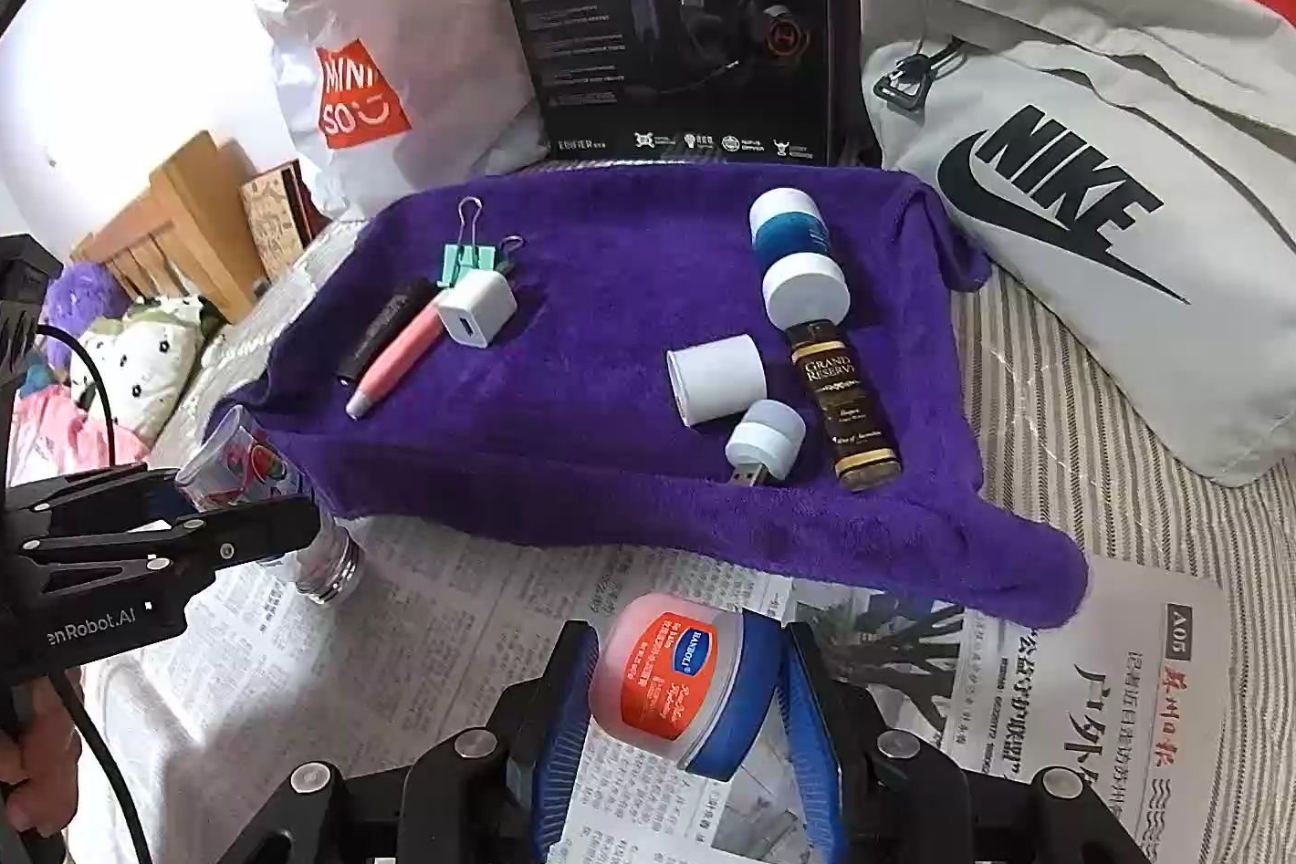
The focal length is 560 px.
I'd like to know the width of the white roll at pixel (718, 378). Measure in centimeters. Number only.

3.4

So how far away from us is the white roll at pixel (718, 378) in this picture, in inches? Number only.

7.7

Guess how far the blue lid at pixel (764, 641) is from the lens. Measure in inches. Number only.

4.3

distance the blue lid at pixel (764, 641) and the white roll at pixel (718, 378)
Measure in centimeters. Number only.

11.2

